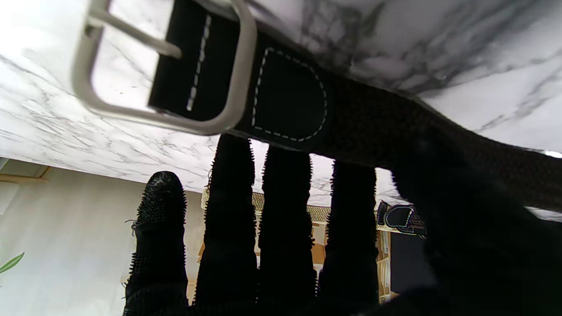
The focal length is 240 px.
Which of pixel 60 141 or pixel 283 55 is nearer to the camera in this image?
pixel 283 55

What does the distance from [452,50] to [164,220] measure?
0.12 metres

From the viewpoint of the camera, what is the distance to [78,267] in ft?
1.33

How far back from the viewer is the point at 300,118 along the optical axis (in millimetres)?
84

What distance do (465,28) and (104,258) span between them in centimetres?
56.4

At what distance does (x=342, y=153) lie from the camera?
0.09m

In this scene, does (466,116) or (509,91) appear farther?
(466,116)

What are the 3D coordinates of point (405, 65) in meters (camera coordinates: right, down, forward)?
(0.045, -0.034, 0.089)

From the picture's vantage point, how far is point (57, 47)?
10.0 centimetres

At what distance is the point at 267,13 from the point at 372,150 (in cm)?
5.9

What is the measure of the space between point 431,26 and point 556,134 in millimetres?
110

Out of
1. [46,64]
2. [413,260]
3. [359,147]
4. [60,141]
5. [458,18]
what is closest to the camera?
[458,18]

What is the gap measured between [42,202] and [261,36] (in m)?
0.57

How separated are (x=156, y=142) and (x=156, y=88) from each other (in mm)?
159

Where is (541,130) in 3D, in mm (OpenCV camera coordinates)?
(130, -13, 121)

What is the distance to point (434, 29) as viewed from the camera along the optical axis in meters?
0.07

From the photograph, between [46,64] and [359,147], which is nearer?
[359,147]

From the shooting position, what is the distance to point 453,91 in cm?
10.0

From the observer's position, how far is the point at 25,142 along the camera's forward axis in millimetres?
258

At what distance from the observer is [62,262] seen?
0.40m

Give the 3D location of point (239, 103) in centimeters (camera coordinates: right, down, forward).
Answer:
(-1.3, -1.7, 7.6)

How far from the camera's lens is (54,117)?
17.8 centimetres

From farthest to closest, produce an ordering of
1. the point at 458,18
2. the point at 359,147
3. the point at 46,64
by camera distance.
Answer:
1. the point at 46,64
2. the point at 359,147
3. the point at 458,18
